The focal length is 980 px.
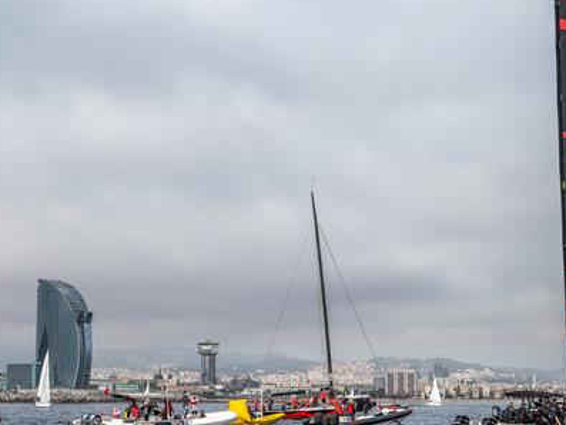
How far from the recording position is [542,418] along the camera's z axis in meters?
53.8

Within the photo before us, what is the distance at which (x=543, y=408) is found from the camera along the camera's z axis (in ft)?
183

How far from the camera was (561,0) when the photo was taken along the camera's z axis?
49.9 meters

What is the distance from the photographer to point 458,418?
6015cm

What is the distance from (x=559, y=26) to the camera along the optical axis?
49566mm

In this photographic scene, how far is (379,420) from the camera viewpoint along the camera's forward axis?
7678 cm
